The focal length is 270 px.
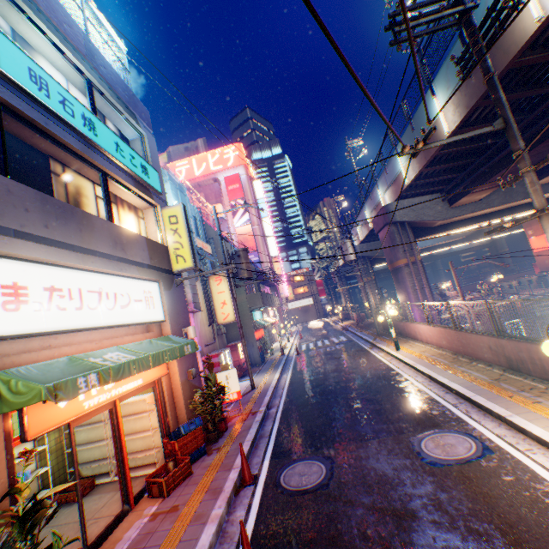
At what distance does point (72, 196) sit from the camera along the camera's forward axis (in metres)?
6.96

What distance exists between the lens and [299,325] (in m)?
58.3

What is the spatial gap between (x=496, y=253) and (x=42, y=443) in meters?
68.3

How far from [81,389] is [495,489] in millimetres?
6876

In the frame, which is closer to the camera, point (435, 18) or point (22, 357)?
point (22, 357)

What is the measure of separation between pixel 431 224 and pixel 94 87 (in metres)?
20.8

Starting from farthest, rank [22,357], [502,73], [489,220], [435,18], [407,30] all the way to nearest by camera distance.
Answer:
[489,220] > [502,73] > [435,18] > [22,357] > [407,30]

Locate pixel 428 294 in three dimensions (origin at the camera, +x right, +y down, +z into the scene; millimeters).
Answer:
(10789, 1413, 19234)

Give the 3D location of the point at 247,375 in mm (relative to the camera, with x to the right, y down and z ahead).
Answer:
(-1763, 6575, 17906)

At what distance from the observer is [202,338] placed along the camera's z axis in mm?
15688

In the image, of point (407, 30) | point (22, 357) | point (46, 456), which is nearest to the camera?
point (407, 30)

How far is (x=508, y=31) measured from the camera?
27.5ft

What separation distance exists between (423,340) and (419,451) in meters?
10.2

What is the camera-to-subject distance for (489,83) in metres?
5.89

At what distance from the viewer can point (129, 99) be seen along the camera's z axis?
10031mm

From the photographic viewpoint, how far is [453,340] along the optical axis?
1166 cm

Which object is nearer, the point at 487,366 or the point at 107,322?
the point at 107,322

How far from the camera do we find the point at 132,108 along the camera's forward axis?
33.0 ft

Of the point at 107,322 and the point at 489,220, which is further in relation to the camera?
the point at 489,220

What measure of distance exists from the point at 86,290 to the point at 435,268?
88.7 meters

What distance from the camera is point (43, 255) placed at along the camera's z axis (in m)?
5.03

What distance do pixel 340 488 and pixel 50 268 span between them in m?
7.09

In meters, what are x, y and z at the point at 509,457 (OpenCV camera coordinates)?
(4.42, 3.45, 5.18)
